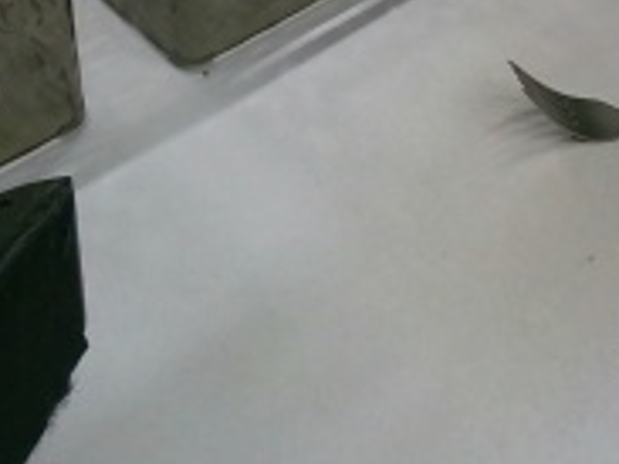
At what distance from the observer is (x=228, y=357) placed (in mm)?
226

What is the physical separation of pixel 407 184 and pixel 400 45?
3.00 inches

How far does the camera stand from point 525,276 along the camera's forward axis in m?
0.256

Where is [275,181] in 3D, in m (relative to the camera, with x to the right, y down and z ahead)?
(-0.012, -0.019, 0.265)

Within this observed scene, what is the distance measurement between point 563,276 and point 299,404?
104 mm

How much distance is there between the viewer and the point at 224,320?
232 mm

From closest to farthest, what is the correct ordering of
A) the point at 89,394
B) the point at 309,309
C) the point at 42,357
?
the point at 42,357
the point at 89,394
the point at 309,309

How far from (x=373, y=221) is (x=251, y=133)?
0.058m

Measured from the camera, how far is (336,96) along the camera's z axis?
292 millimetres

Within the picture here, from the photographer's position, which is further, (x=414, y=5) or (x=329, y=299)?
(x=414, y=5)

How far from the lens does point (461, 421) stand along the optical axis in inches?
8.84

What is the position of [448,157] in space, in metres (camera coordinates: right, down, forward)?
(0.053, -0.029, 0.281)

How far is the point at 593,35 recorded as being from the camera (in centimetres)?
33.5

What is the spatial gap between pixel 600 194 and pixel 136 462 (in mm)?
191

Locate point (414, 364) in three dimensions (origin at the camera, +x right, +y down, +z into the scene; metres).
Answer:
(0.032, 0.040, 0.233)

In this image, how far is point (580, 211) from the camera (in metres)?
0.275

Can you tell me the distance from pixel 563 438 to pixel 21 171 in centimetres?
19.6

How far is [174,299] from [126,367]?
2.6 centimetres

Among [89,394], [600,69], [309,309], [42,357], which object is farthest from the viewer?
[600,69]

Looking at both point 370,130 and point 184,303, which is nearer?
point 184,303

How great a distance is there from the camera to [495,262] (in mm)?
258

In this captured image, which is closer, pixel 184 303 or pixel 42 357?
pixel 42 357

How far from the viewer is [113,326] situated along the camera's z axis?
0.227 metres
